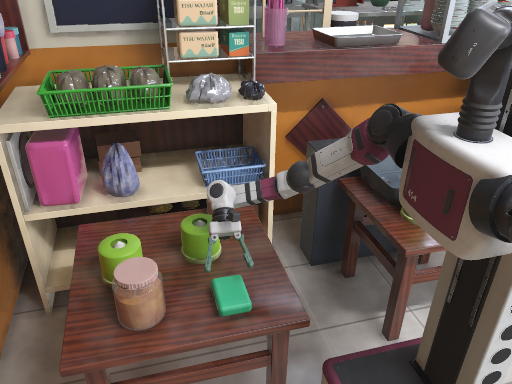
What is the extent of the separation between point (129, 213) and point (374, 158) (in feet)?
3.810

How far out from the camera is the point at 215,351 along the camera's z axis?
64.91 inches

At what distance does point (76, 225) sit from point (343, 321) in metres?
1.331

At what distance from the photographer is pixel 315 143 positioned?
1.911m

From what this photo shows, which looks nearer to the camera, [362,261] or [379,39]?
[379,39]

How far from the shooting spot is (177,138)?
2.059 metres

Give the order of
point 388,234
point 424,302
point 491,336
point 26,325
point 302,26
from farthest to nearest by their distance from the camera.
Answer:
point 302,26, point 424,302, point 26,325, point 388,234, point 491,336

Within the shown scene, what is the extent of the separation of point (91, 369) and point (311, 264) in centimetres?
123.9

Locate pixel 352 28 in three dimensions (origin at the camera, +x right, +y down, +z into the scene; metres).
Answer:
(0.463, -0.784, 2.103)

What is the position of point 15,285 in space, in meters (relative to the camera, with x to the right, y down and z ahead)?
(-1.031, 0.401, 1.879)

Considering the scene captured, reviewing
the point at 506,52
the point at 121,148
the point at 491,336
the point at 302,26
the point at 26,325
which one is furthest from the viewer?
the point at 302,26

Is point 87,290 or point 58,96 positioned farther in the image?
point 58,96

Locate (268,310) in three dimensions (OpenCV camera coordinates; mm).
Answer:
(34, 318, 1177)

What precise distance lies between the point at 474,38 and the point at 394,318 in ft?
3.947

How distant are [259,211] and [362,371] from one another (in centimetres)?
89.1

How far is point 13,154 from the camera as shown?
1.487m

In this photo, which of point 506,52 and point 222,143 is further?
point 222,143

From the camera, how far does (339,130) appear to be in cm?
229.9

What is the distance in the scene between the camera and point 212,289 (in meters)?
1.220

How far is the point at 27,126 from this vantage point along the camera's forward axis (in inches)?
56.47

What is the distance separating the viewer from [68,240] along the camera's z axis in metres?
2.030

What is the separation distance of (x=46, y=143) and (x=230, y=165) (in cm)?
74.1

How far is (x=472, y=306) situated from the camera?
1.039 meters
